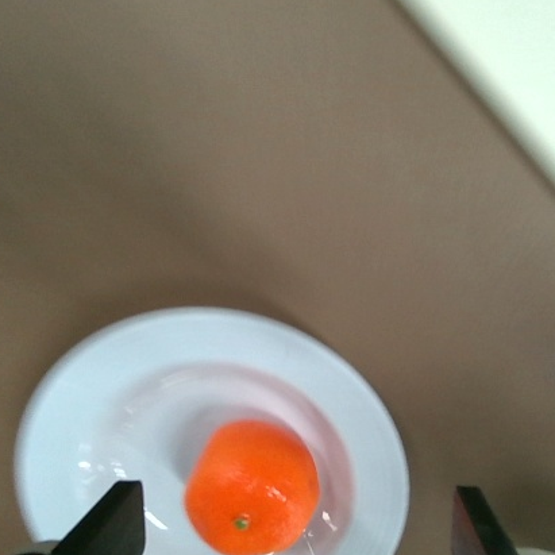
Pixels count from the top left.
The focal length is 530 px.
What is the depth gap between the gripper fingertips and the plate near <128, 408>, along the approach direction only? Answer in a sentence. -> Moving straight along its axis, the tool tip reaches the level of the plate near <128, 408> after 13.1 centimeters.
What is the depth gap between the gripper fingertips and the orange near <251, 493>, along the approach direction only? Answer in a sentence. -> Moving straight along its axis, the tool tip reaches the level of the orange near <251, 493> after 8.2 centimeters.
side-to-side offset of the orange near <251, 493> from fingertips
Answer in a sentence. -> The left/right gap between the gripper fingers and the orange near <251, 493> measures 2.8 centimeters left.
how much left or right till im lined up with the plate near <128, 408>
Answer in a sentence. -> Measured sideways from the fingers, the position of the plate near <128, 408> is 10.5 centimeters left.
